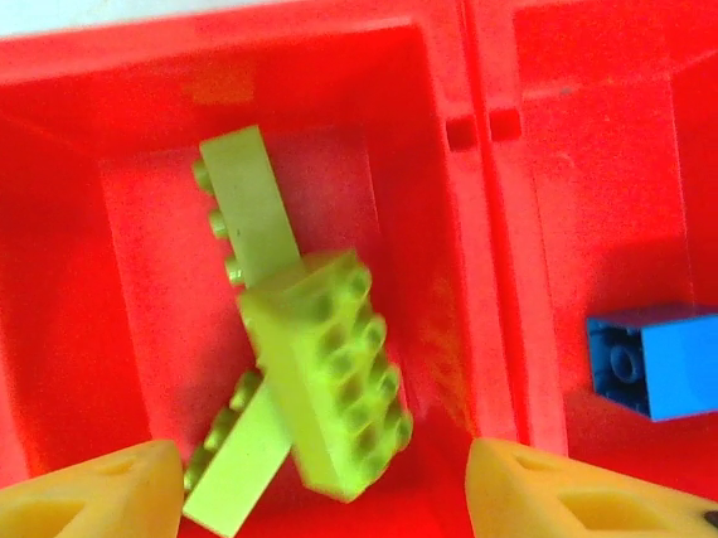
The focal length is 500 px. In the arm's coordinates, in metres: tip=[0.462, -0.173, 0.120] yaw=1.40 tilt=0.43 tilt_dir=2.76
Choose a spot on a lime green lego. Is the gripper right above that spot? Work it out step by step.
Lime green lego: at (321, 371)
Where the gripper would land: (310, 410)
Offset right in the picture ≈ 0.003 m
Offset up in the picture ≈ 0.011 m
Picture right, in the arm's axes = (cos(yaw), sin(yaw)) = (cos(1.40), sin(1.40)) = (0.170, 0.985)
Picture up, in the arm's axes = (-sin(yaw), cos(yaw)) = (-0.985, 0.170)
Move = offset right · picture right + offset up · picture up = 0.003 · (0.170, 0.985) + 0.011 · (-0.985, 0.170) = (-0.010, 0.005) m
New position = tip + move = (0.462, -0.173) + (-0.010, 0.005) = (0.452, -0.168) m
Distance to move = √((-0.010)² + 0.005²) = 0.011 m
Lined up (within 0.02 m)? 0.011 < 0.02, so yes
